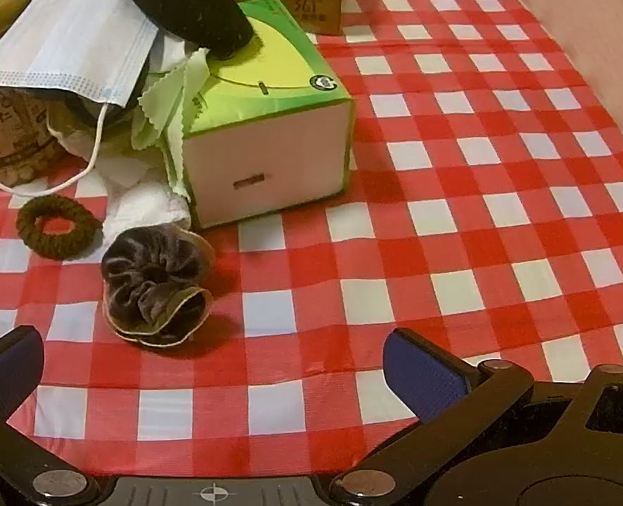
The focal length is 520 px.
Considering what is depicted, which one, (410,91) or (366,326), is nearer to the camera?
(366,326)

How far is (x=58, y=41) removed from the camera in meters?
0.24

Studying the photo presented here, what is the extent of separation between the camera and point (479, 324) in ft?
0.92

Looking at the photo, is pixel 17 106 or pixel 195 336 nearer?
pixel 195 336

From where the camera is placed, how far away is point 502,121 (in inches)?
15.15

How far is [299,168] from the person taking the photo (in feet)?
0.97

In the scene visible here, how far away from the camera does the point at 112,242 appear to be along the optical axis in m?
0.26

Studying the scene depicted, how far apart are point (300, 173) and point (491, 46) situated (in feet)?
0.91

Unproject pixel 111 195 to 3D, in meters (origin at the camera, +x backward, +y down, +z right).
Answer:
(-0.315, -0.036, -0.126)

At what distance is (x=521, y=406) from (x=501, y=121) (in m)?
0.34

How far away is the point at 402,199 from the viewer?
0.33m

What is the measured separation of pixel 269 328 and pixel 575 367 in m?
0.17

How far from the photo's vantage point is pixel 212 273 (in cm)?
29.5

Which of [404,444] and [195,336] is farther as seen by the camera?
[195,336]

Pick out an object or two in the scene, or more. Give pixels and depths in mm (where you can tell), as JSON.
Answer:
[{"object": "light green cloth", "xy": [169, 103], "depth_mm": 251}, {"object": "olive hair tie", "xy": [58, 226]}, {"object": "green tissue box", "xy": [271, 114], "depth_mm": 258}, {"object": "blue face mask", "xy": [74, 29], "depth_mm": 245}, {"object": "dark velvet scrunchie", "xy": [153, 275], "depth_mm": 256}]

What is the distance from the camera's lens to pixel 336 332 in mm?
275

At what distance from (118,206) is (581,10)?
44.8cm

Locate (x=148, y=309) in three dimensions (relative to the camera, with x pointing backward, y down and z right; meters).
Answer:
(-0.243, 0.028, -0.077)
